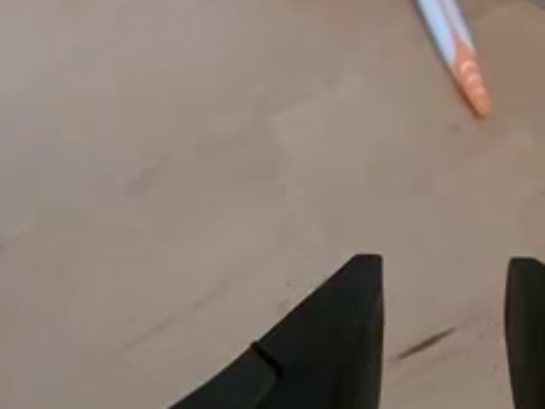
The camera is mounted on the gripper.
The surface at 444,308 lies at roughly 0.267 metres from the camera.
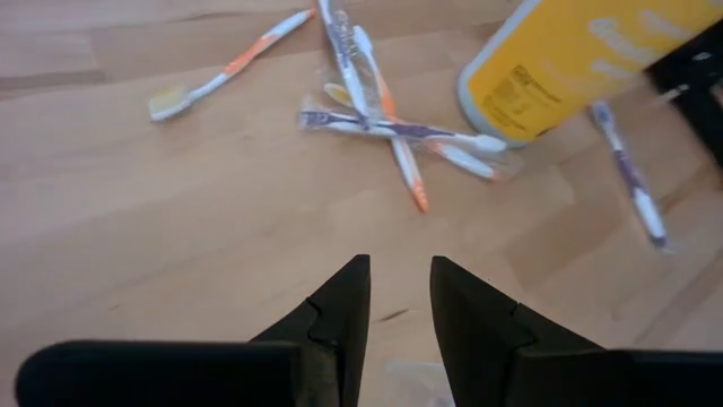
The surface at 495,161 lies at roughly 0.348 metres from the camera.
